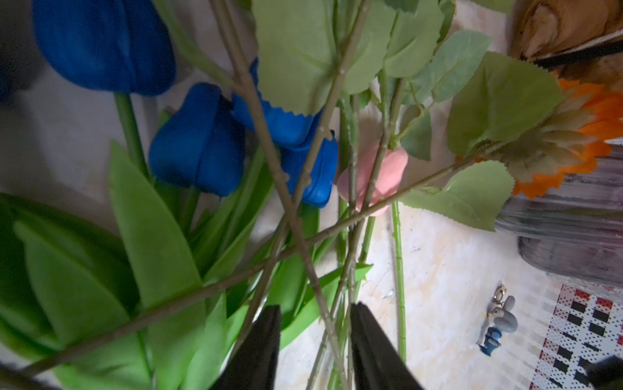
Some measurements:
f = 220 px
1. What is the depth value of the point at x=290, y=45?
6.6cm
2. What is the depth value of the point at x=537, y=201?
20.7cm
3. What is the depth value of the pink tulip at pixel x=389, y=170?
12.7cm
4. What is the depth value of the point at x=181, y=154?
7.7cm
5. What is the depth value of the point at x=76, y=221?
8.7cm
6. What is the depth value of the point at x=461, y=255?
25.3cm
